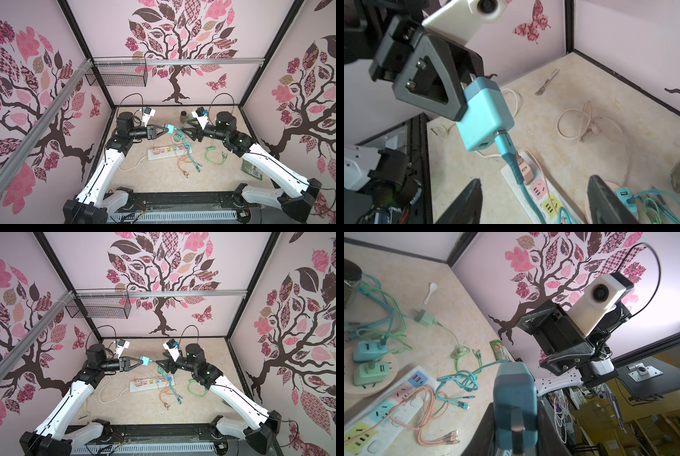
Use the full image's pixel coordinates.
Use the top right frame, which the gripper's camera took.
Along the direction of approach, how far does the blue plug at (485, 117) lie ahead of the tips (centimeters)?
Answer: 4.8 centimeters
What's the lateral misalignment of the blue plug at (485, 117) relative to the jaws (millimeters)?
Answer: 37 millimeters to the left
